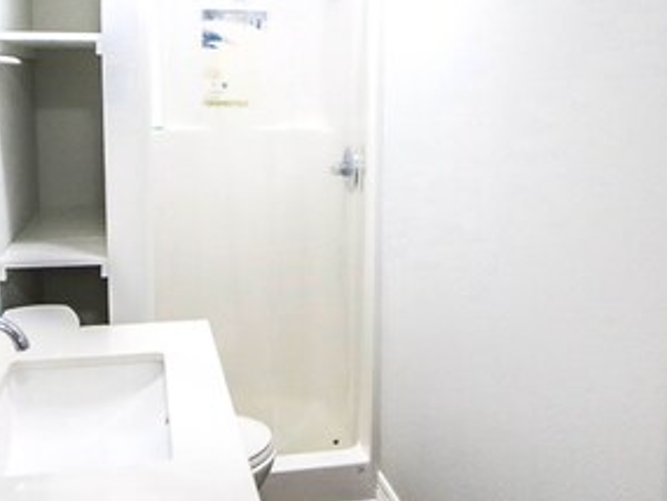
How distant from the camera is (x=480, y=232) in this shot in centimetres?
169

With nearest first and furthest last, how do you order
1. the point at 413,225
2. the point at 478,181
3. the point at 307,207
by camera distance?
the point at 478,181
the point at 413,225
the point at 307,207

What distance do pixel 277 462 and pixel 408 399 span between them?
574 millimetres

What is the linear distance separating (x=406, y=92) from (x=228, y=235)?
815 mm

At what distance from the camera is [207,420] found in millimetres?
1307

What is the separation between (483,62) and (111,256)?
109cm

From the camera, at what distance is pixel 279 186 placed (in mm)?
2460

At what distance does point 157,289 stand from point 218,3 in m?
1.01

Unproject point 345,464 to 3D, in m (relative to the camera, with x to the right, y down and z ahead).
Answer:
(0.03, 0.71, 2.51)

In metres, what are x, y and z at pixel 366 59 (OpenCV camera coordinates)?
(0.11, -0.66, 2.35)

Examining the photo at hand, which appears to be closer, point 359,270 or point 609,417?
point 609,417

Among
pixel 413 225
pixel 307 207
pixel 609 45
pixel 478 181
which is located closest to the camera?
pixel 609 45

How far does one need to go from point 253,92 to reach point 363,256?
687 millimetres

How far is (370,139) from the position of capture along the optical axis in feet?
7.73

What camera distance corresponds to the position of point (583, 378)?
1.35 metres

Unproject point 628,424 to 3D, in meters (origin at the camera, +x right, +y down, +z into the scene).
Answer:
(0.49, 0.28, 1.25)

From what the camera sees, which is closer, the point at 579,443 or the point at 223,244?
the point at 579,443

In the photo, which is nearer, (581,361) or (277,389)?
(581,361)

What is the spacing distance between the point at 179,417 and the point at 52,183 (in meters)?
1.63

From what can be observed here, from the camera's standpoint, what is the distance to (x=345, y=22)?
235 cm

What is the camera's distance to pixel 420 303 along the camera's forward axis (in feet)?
6.84

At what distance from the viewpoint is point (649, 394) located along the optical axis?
1.19 meters

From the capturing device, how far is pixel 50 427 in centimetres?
150
